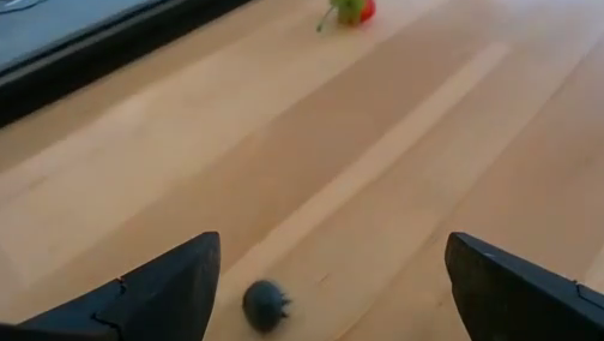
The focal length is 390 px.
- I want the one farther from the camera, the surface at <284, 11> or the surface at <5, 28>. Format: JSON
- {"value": "surface at <5, 28>"}
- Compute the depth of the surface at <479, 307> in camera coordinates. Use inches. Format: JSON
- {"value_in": 3.5}
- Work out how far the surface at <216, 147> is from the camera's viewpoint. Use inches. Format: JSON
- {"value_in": 6.9}
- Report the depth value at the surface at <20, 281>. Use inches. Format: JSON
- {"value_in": 5.3}
